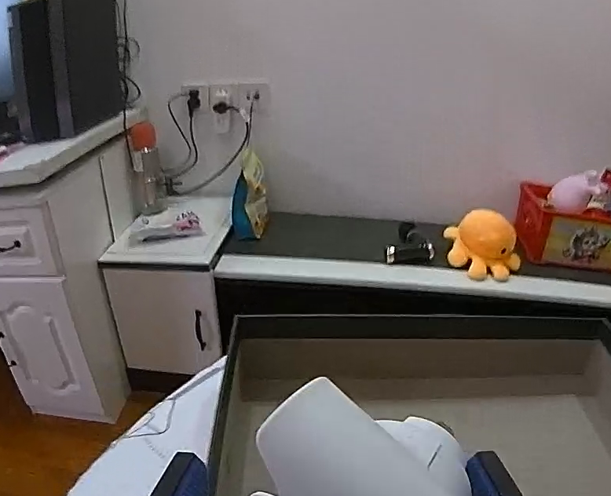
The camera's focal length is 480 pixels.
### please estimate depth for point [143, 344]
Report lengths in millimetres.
Approx. 1246 millimetres

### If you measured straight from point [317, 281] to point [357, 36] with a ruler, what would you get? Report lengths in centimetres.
Approx. 66.8 centimetres

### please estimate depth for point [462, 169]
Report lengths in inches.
Approx. 52.6 inches

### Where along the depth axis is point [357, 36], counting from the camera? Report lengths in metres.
Approx. 1.212 metres

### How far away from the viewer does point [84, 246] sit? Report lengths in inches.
Approx. 42.1 inches

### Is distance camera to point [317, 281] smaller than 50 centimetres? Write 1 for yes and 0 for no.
0

